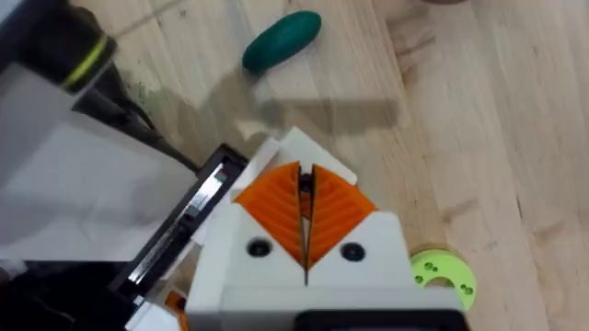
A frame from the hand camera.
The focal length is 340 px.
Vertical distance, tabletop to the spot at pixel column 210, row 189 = 188 millimeters
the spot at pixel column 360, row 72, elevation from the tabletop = 0 millimeters
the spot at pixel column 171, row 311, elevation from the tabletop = 175 millimeters
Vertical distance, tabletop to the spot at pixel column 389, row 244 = 268 millimeters
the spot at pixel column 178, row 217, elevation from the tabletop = 192 millimeters
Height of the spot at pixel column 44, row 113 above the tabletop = 270 millimeters
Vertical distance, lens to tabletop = 357 millimeters
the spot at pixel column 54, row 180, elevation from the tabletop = 253 millimeters
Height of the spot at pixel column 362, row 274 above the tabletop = 278 millimeters
